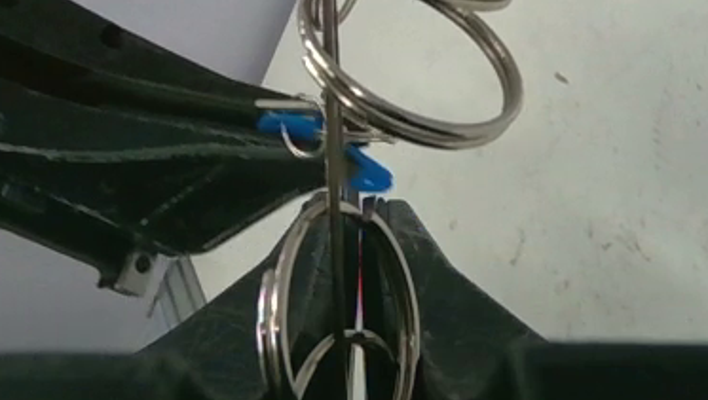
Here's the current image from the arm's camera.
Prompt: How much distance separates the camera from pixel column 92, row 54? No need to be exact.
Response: 243 millimetres

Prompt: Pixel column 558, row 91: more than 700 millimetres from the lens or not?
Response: no

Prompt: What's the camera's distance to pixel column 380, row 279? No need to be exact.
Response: 101 millimetres

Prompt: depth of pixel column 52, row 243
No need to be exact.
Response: 270 millimetres

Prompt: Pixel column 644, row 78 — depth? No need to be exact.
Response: 390 millimetres

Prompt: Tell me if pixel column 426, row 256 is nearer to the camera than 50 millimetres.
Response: no

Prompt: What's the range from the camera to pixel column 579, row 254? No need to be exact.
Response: 403 millimetres

